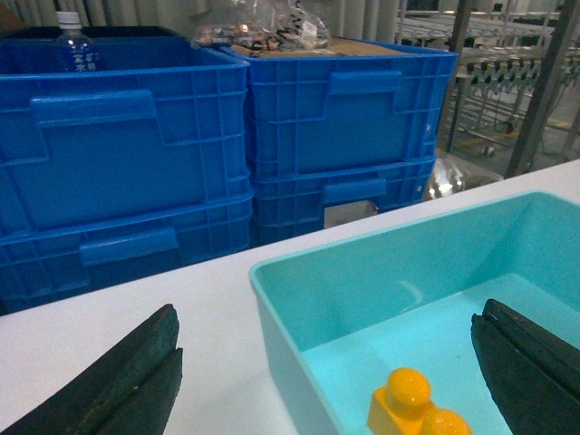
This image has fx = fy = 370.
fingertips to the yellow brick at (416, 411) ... 0.15m
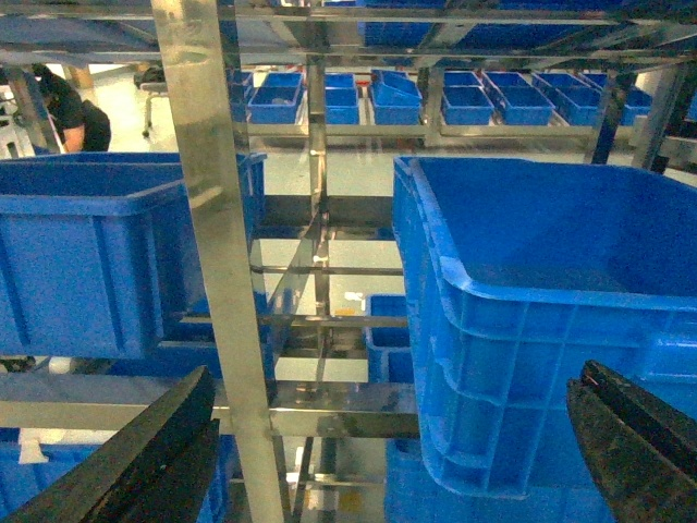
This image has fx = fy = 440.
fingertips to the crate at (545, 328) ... 0.17m
